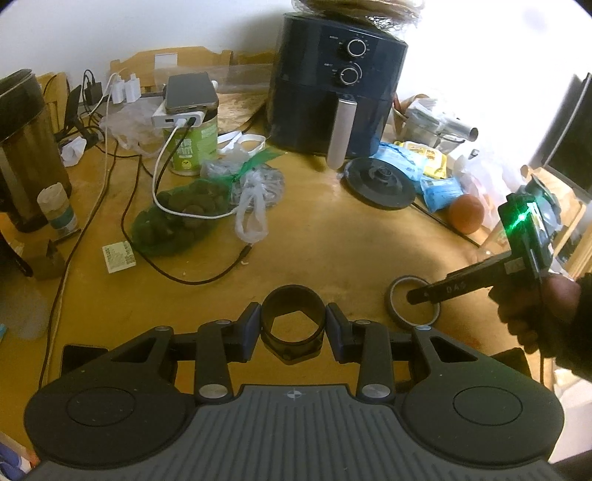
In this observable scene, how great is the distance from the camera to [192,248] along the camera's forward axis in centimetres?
24.6

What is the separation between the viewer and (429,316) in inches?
9.11

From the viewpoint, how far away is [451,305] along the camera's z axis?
24.4 centimetres

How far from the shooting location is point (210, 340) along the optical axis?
78 millimetres

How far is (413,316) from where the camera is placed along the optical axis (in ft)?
0.754

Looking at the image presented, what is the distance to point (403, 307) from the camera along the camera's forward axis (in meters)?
0.237

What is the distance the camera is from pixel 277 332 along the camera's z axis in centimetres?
20.6

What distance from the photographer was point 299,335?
207 mm

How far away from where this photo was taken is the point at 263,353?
0.192m
